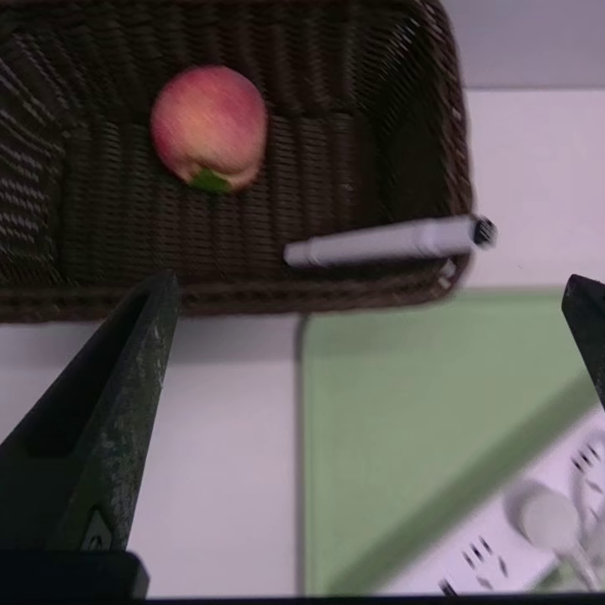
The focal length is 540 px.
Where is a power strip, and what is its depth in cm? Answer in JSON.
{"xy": [481, 561], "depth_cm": 30.2}
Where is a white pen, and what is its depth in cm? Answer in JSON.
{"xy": [433, 238], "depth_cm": 26.5}
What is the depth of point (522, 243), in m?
0.386
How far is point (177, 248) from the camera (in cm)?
37.3
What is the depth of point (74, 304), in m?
0.272
